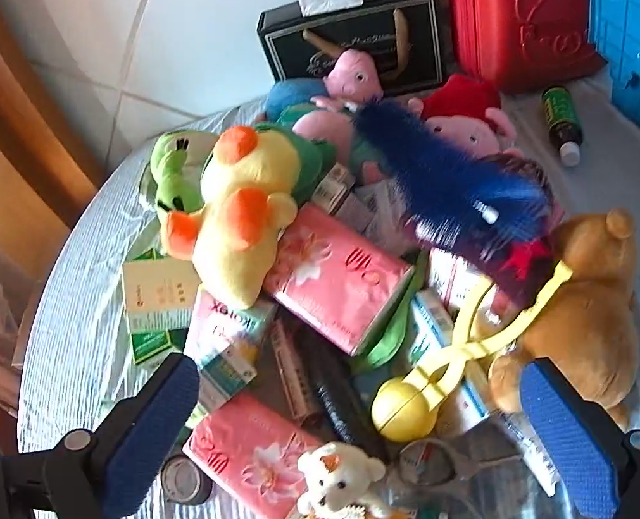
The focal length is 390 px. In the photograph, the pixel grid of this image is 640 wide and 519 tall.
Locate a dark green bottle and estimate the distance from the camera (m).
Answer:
(563, 122), 0.413 m

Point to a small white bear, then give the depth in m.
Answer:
(338, 489), 0.247 m

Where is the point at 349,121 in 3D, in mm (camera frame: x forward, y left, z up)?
(431, -32, 160)

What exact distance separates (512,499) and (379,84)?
0.558 m

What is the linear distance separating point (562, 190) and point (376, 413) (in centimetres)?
34.2

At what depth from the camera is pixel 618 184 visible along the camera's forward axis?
382 mm

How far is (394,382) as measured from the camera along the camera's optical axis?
0.296 meters

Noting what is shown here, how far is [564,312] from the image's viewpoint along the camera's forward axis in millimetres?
235

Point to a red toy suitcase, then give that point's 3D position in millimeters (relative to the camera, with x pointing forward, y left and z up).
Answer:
(515, 2), at (384, -250, 341)

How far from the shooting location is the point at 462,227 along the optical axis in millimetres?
218

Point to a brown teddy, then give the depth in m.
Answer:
(585, 318), 0.225 m

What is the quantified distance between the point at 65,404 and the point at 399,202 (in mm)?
526

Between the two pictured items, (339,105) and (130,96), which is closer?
(339,105)

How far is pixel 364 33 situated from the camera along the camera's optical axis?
0.505 metres

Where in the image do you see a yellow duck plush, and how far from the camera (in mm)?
(237, 224), 290 mm

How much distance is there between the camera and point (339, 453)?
262mm

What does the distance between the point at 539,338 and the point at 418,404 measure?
104mm

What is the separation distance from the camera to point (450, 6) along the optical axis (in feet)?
1.579

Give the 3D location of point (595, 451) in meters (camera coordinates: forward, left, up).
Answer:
(0.061, -0.058, -0.043)

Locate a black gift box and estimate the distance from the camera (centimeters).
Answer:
(357, 34), 50.7 centimeters

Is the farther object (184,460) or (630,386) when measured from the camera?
(184,460)

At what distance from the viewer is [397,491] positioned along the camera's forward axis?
0.933 ft
